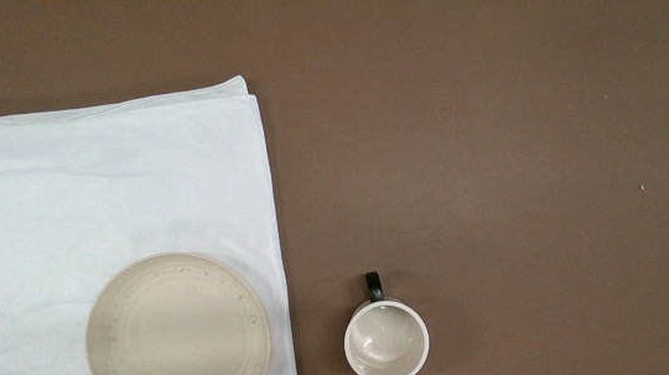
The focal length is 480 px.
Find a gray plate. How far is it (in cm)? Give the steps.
Location: (179, 342)
Opposite edges: (85, 345), (270, 338)
Size in the image = √((270 - 85)² + (345 - 338)²) = 185 px
True size ≈ 22.4 cm
Depth = focal length · true size / size in the image = 480 · 22.4 / 185 = 58.1 cm
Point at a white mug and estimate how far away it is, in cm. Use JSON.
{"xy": [387, 343], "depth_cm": 61.4}
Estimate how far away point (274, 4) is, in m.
0.604
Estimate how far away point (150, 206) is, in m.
0.604
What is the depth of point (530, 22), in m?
0.613
